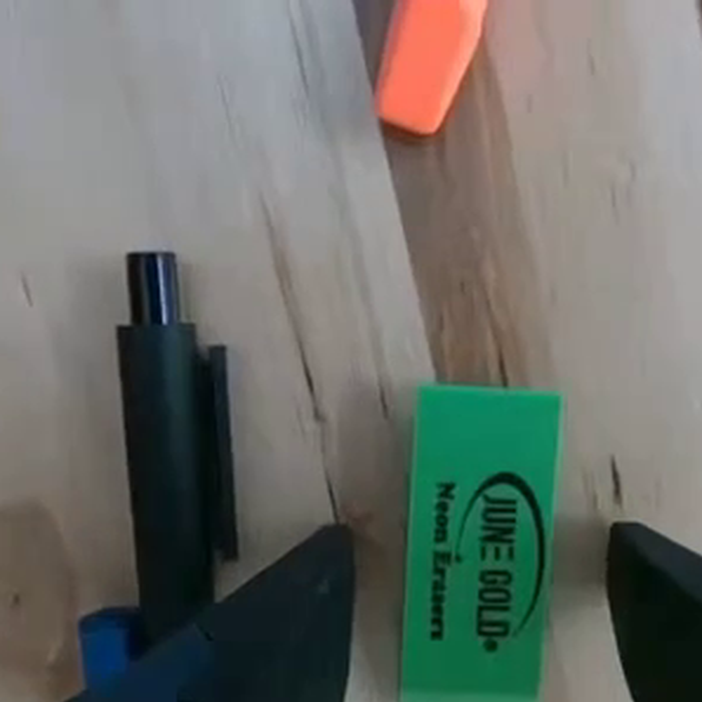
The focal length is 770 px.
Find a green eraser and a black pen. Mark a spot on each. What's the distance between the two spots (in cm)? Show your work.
Green eraser: pixel (479, 566), depth ≈ 9.2 cm
Black pen: pixel (170, 448), depth ≈ 9.1 cm
Offset in the image plane ≈ 4.0 cm
Depth offset = 9.2 − 9.1 = 0.1 cm
Distance = √(offset in the image plane² + depth offset²) = √(4.0² + 0.1²) = 4.0 cm
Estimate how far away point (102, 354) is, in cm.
9.5
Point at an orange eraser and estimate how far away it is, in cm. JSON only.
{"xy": [432, 55], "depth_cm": 8.5}
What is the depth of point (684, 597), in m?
0.08
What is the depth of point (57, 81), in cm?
9.0
